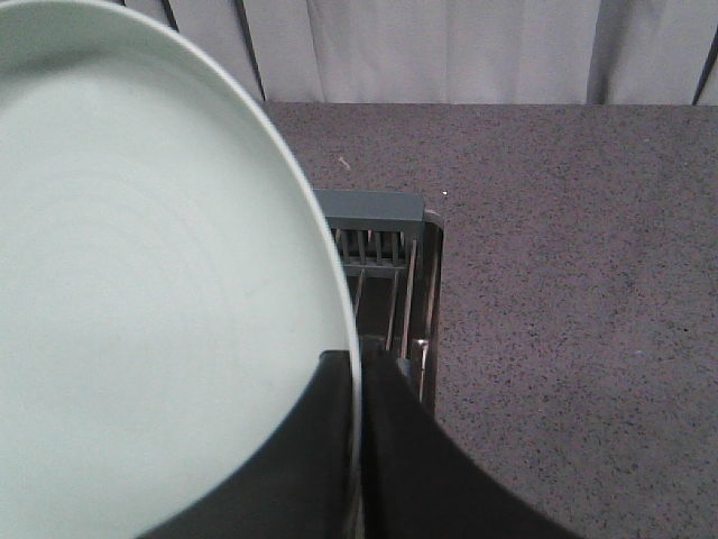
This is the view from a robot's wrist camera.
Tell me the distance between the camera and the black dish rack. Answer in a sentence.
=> The estimated depth of the black dish rack from the camera is 52.9 centimeters.
